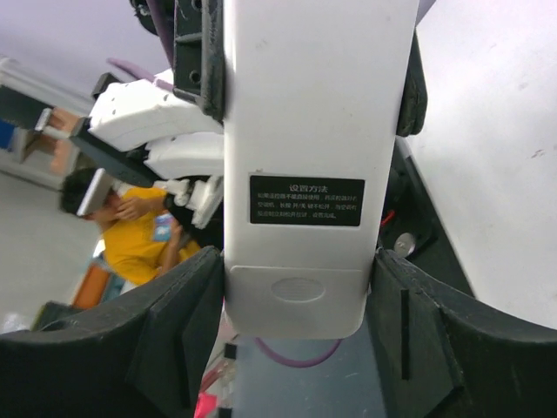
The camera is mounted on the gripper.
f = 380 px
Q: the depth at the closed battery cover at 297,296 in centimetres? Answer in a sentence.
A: The z-distance from the camera to the closed battery cover at 297,296 is 13.5 cm.
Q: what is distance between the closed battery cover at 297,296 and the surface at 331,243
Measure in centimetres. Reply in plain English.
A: Straight-line distance, the closed battery cover at 297,296 to the surface at 331,243: 2.4 cm.
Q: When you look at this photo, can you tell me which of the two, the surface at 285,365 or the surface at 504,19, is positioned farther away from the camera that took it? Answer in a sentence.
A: Between the surface at 285,365 and the surface at 504,19, the greater distance from the camera belongs to the surface at 285,365.
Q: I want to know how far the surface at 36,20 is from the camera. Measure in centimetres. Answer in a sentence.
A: From the lens, the surface at 36,20 is about 63.6 cm away.
